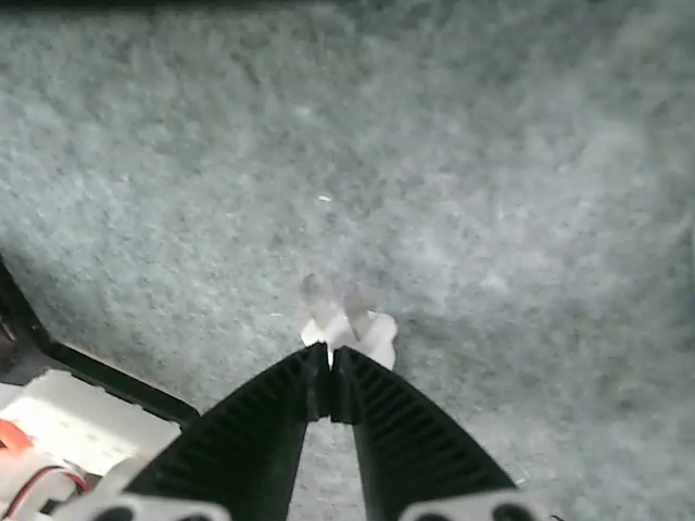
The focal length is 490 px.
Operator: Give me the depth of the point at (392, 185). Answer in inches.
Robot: 4.4 inches
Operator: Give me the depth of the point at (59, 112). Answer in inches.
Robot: 4.8 inches
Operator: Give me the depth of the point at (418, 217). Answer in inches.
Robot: 4.6 inches
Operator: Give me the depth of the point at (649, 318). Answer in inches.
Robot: 4.6 inches
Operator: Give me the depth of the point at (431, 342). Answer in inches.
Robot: 5.5 inches
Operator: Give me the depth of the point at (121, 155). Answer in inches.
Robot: 5.0 inches
